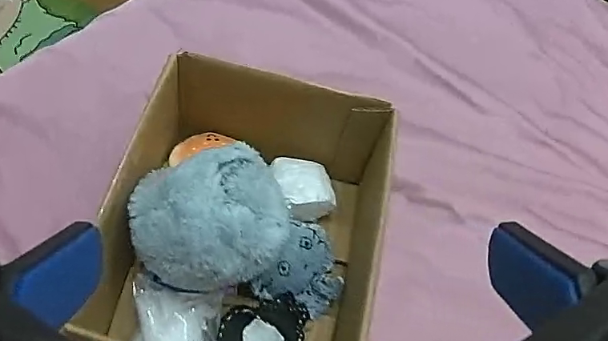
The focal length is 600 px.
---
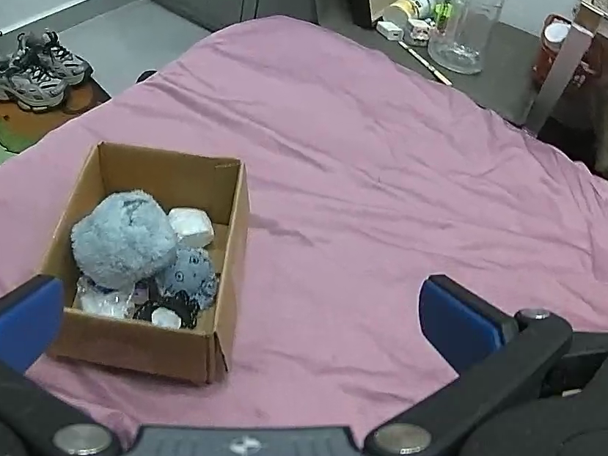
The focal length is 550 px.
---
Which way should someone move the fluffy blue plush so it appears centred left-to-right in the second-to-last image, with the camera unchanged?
Right.
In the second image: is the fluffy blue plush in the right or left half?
Left.
